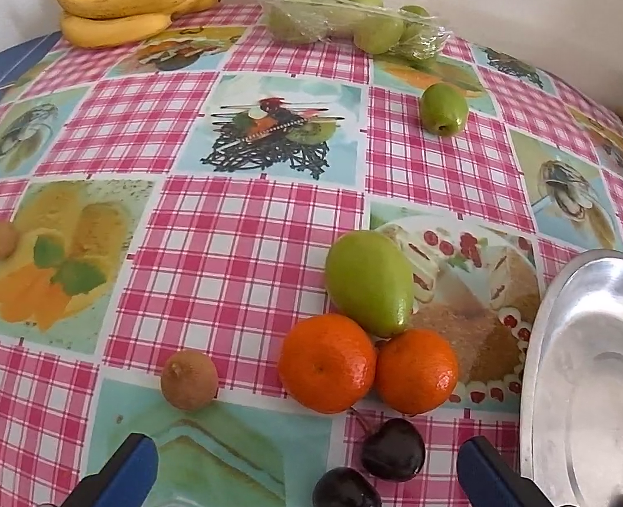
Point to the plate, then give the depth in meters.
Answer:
[562,340], 0.175 meters

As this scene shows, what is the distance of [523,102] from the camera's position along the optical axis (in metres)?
0.310

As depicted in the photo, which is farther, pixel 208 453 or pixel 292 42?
pixel 292 42

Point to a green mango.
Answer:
(369, 281)

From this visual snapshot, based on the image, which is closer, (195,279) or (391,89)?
(195,279)

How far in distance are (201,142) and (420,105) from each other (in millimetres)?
158

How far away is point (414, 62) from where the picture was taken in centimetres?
31.8

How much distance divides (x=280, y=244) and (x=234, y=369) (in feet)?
0.231

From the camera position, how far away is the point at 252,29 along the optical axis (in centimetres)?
33.6

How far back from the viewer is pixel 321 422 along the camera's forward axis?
0.484ft

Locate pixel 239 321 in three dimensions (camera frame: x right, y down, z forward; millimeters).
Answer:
(-35, 32, 170)

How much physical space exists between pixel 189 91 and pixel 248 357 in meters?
0.222

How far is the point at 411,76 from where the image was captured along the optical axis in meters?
0.299

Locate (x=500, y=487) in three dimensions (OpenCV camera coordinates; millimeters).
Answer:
(49, 55, 67)

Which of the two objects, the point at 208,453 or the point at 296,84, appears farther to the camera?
the point at 296,84

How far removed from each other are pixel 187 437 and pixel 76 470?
0.063 meters

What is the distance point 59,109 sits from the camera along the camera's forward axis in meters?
0.261

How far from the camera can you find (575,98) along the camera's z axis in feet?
1.172

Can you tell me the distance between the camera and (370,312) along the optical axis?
0.482 feet
